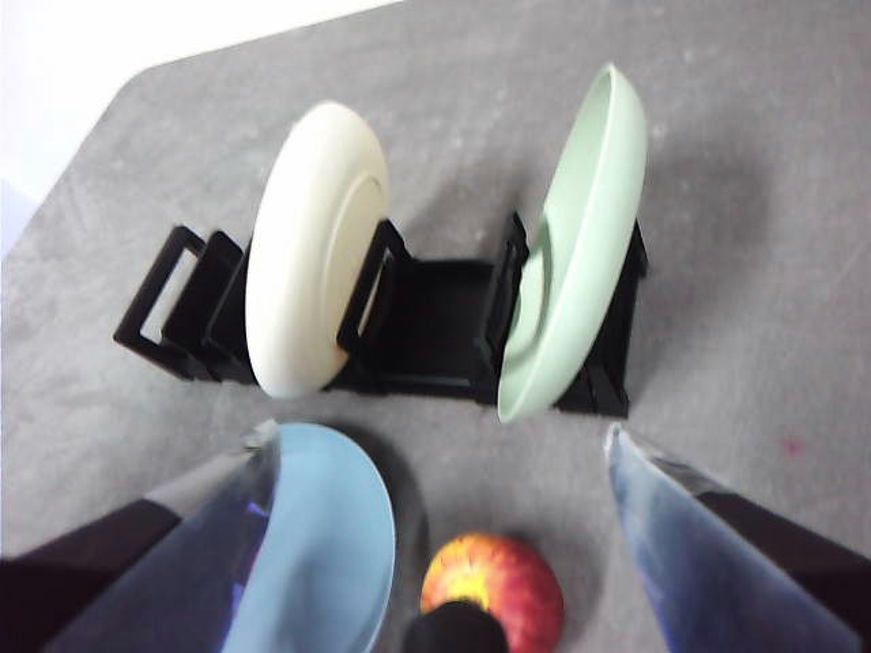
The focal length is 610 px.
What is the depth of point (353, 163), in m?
0.367
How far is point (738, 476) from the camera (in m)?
0.338
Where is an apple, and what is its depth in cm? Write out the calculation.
Location: (494, 572)
Edge pixels: (434, 559), (564, 619)
Size in the image = sqrt((564 - 434)**2 + (619 - 559)**2) = 143 px
Physical size ~ 7.1 cm
Depth = focal length * physical size / size in the image = 610 * 7.1 / 143 = 30.3 cm
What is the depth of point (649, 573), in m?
0.112
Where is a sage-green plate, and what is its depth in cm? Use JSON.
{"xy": [569, 278], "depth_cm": 25.1}
